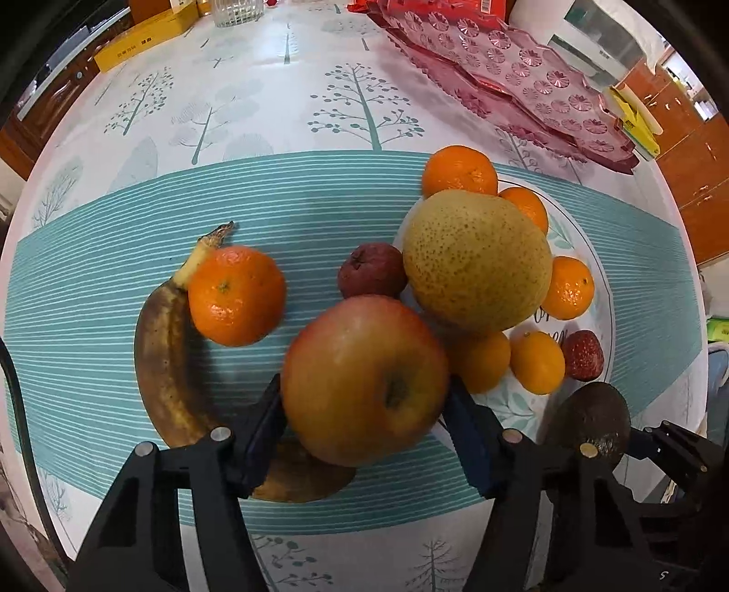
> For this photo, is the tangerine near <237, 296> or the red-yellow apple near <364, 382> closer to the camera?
The red-yellow apple.
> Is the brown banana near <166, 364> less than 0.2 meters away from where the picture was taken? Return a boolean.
True
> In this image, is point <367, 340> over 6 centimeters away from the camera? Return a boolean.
True
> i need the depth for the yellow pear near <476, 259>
8.3 centimeters.
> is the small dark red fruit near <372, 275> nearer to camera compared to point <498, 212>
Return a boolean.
False
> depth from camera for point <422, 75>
19.4 centimeters.
